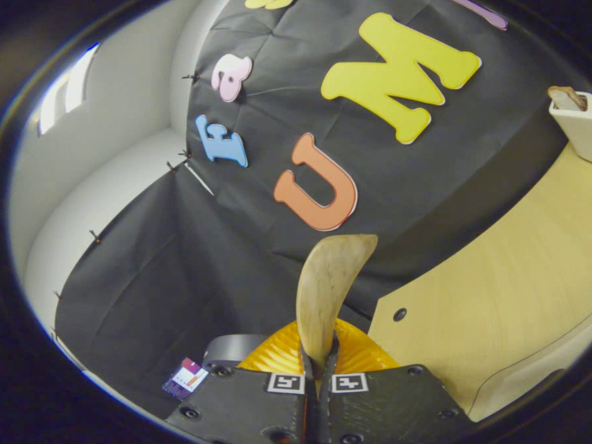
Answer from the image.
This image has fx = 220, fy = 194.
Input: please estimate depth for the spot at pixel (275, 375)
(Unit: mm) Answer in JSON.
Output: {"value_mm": 64}
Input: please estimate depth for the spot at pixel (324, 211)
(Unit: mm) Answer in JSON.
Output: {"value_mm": 766}
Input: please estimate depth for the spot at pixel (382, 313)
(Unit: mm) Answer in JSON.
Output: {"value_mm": 703}
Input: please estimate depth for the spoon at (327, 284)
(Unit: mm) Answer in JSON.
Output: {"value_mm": 92}
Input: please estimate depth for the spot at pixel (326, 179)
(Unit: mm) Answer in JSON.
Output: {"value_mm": 685}
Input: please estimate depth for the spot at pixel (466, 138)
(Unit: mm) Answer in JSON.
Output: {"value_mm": 369}
